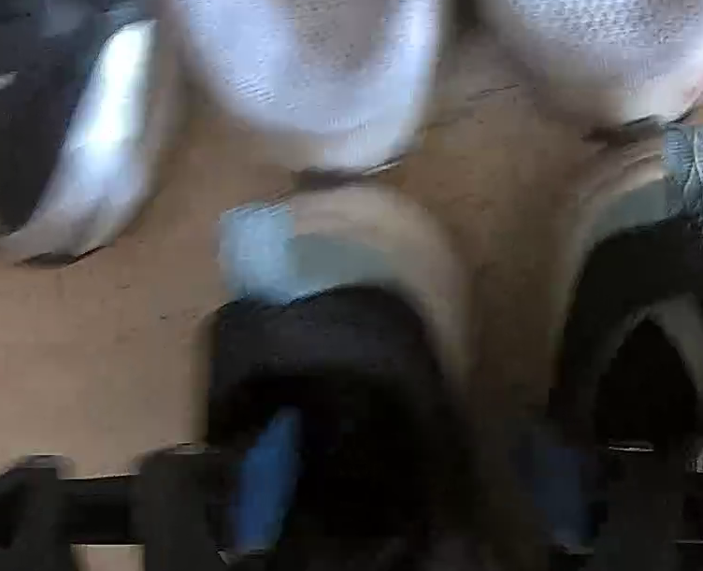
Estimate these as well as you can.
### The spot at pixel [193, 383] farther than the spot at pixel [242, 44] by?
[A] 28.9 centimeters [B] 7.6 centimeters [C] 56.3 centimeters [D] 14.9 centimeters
B

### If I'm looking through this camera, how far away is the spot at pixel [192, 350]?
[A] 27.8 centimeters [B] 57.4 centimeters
A

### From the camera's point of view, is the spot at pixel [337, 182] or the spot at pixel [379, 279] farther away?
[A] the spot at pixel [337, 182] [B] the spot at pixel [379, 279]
A

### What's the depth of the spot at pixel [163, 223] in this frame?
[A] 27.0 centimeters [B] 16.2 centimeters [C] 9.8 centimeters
A

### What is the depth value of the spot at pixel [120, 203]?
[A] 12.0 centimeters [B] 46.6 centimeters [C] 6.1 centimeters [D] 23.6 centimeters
D

